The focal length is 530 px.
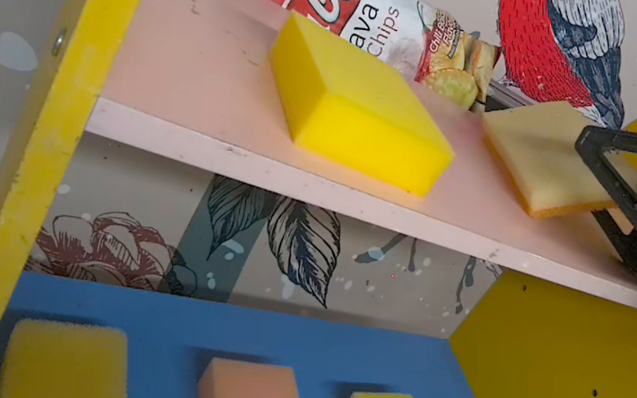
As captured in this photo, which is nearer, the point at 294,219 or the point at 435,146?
the point at 435,146

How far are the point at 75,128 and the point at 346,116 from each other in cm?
9.5

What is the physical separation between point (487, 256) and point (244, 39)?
16.4cm

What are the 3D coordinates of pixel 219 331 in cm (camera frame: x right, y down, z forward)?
(-8.3, 10.8, 50.4)

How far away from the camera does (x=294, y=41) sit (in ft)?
0.831

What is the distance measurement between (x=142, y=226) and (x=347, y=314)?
1.048 feet

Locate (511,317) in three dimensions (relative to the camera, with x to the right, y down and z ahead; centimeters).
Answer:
(22.6, 12.6, 59.8)

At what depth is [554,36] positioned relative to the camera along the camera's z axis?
599 mm

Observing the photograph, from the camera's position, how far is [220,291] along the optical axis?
27.91 inches

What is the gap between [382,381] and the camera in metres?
0.558

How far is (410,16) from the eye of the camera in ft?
1.414

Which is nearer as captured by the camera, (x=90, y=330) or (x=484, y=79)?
(x=90, y=330)

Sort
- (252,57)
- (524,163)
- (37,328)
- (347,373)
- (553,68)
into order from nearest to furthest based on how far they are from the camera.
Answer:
(252,57)
(524,163)
(37,328)
(347,373)
(553,68)

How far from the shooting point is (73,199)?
1.923 feet

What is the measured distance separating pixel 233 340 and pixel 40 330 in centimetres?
15.9

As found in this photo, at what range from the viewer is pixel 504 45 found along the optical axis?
0.593 metres

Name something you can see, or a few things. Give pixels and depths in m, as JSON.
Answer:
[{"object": "cream sponge", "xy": [538, 157], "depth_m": 0.339}]

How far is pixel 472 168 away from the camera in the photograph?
0.330 meters
